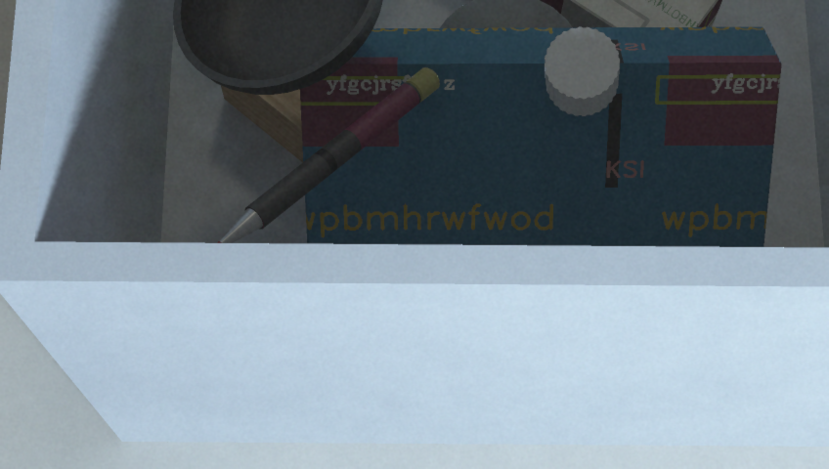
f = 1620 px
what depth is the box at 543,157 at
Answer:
Approx. 60.4 centimeters.
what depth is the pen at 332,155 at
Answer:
Approx. 55.7 centimeters.
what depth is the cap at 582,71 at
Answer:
Approx. 56.2 centimeters.
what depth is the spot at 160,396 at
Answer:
Approx. 57.5 centimeters.
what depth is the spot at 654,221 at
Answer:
Approx. 61.5 centimeters.
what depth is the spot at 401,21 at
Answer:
Approx. 70.9 centimeters.
